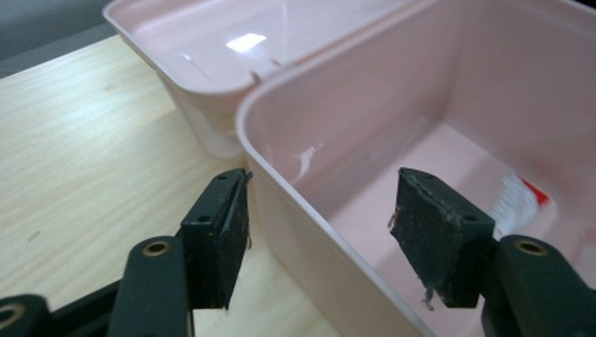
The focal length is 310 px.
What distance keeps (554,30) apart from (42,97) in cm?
44.2

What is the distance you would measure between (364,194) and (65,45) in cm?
163.3

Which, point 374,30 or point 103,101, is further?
point 103,101

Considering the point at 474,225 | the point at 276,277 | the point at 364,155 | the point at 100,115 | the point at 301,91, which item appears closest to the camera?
the point at 474,225

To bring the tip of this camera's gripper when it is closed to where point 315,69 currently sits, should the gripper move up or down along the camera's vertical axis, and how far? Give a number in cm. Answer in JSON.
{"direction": "up", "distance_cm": 5.6}

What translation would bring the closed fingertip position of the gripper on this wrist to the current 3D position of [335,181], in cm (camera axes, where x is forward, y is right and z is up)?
(13.9, 2.1, -0.3)

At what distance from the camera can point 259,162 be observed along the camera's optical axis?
0.335ft

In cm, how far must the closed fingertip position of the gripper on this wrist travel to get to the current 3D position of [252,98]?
5.1

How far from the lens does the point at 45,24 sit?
1.419m

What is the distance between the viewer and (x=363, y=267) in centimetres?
9.1

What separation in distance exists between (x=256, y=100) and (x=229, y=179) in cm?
5.3

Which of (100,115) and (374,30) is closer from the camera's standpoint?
(374,30)

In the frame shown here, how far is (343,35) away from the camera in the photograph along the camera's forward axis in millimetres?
157

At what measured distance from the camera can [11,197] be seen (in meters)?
0.245

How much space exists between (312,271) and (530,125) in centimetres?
21.2

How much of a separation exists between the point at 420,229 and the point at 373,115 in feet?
0.506

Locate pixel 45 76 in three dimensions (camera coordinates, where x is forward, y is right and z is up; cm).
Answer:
(32.6, -27.2, 10.0)

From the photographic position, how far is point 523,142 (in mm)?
249

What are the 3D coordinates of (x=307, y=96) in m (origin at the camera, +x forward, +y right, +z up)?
(0.158, 0.005, 0.038)

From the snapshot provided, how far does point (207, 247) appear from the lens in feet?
0.230

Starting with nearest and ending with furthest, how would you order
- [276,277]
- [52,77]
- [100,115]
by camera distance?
1. [276,277]
2. [100,115]
3. [52,77]

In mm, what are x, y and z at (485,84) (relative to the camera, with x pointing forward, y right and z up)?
(248, 153, 69)

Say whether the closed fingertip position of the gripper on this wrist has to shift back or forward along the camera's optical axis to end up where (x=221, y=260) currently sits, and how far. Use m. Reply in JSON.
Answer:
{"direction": "back", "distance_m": 0.041}

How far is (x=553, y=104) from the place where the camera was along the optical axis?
0.219 meters

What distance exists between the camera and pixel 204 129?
19.3cm

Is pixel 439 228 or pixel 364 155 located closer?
pixel 439 228

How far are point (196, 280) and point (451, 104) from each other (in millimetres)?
279
